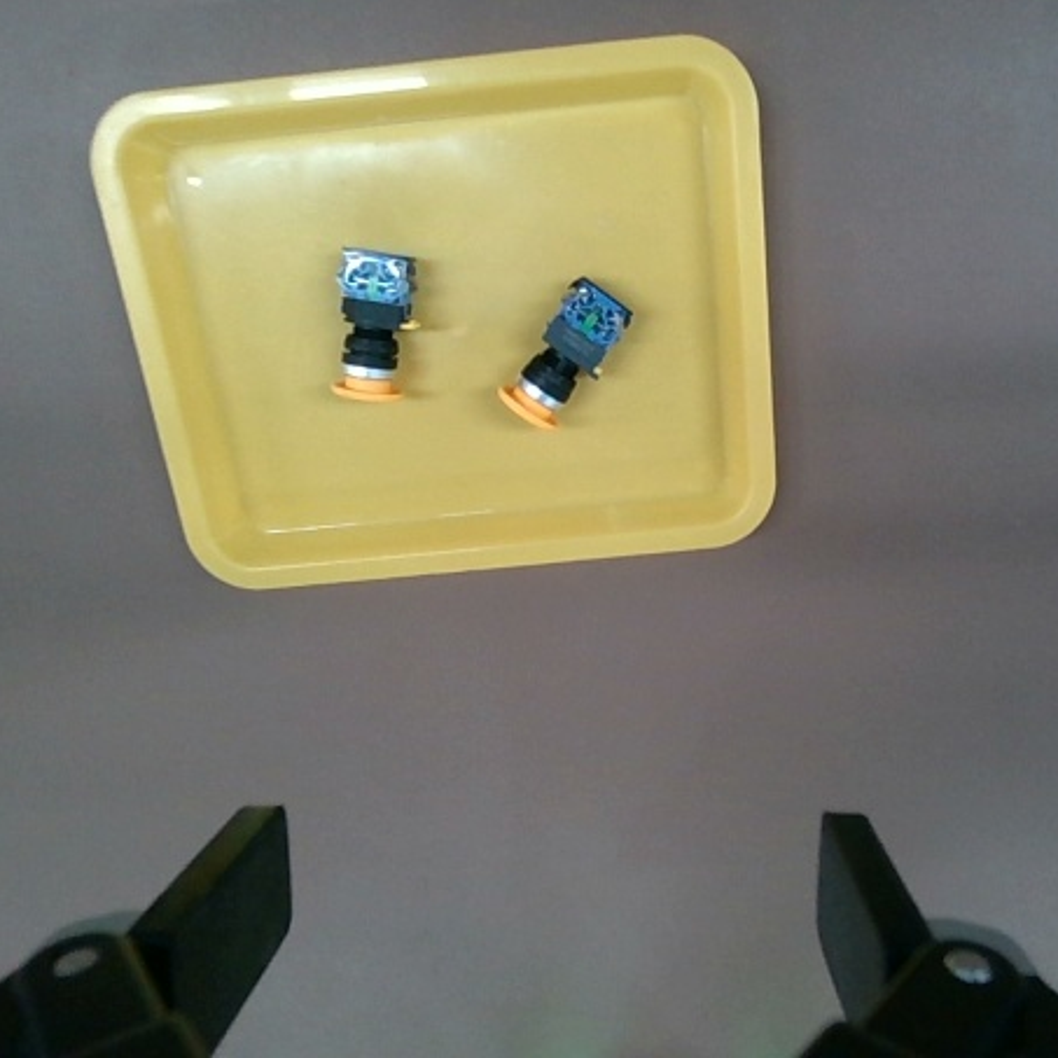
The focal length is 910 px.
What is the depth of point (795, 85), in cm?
46.6
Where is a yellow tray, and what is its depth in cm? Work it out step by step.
Location: (540, 169)
Endpoints: (139, 343), (764, 285)
Size in pixels = sqrt((764 - 139)^2 + (343 - 285)^2) = 628 px
Real size: about 33.2 cm
Depth = focal length * real size / size in pixels = 910 * 33.2 / 628 = 48.1 cm
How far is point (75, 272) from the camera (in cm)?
49.2
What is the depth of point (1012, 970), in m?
0.106
